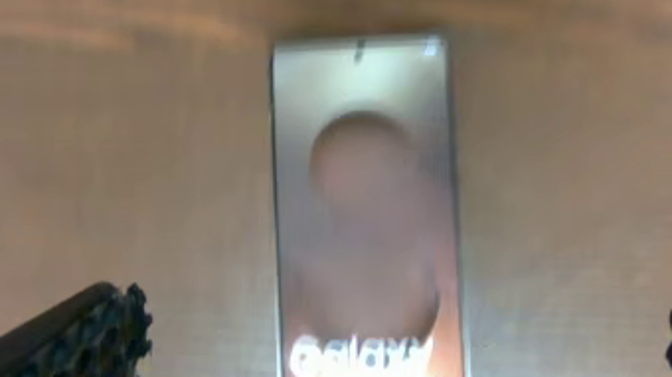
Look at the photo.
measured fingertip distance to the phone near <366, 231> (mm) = 173
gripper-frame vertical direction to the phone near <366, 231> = down
